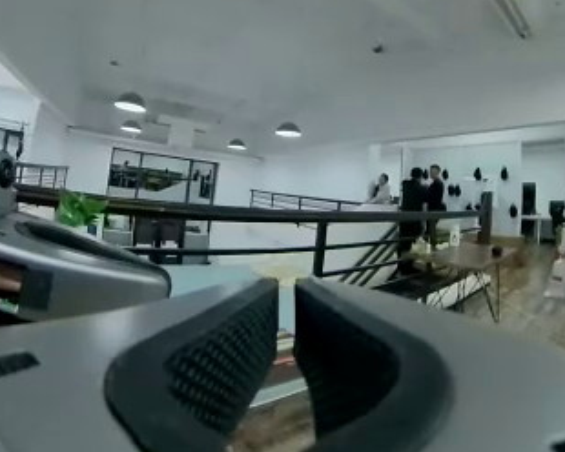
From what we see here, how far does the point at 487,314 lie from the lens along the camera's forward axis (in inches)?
94.76

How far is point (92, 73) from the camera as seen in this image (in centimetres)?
420.8

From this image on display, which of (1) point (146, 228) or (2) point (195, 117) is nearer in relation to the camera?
(2) point (195, 117)

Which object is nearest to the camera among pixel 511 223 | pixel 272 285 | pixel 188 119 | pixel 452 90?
pixel 272 285

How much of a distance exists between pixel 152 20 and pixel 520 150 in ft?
21.439

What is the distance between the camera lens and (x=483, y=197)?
3259mm

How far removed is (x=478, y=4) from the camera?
2.098 m

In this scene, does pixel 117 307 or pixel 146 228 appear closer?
pixel 117 307

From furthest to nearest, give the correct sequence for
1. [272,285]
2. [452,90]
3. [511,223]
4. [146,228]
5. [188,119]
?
[146,228]
[188,119]
[511,223]
[452,90]
[272,285]

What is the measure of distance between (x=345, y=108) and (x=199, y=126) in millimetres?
3590

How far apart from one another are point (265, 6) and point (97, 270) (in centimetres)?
376.0

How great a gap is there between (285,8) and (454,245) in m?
3.301

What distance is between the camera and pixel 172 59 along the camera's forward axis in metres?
3.951

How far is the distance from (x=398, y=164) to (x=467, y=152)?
4.810 feet

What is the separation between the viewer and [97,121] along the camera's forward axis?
5.658 meters

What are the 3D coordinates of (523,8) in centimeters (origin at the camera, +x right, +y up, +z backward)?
(273.6, 217.4, -177.9)

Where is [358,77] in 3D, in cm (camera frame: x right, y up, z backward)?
(145.3, 272.9, -453.4)

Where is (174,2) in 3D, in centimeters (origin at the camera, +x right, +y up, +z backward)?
(-141.9, 269.6, -255.8)

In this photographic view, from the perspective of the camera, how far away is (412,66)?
144.62 inches

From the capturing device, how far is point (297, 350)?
119 mm

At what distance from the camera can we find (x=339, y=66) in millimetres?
4151

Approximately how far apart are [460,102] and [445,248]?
2.556 metres

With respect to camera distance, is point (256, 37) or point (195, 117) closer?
point (256, 37)
